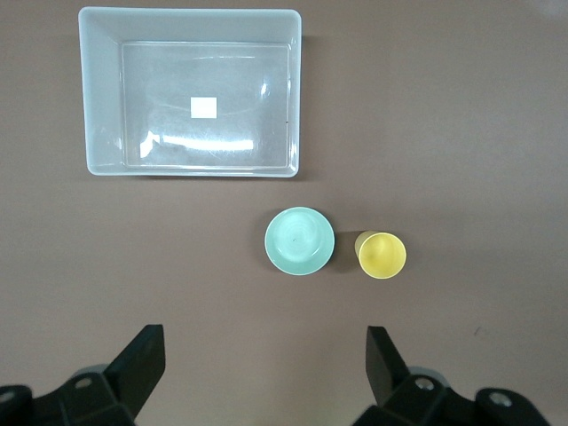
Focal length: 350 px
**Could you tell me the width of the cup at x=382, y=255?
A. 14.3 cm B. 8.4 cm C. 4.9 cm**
B. 8.4 cm

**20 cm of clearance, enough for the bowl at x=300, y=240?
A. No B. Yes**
B. Yes

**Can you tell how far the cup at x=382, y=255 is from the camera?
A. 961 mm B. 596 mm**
B. 596 mm

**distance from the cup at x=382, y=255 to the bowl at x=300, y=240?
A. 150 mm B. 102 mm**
A. 150 mm

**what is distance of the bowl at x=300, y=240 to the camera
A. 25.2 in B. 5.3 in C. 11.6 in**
A. 25.2 in

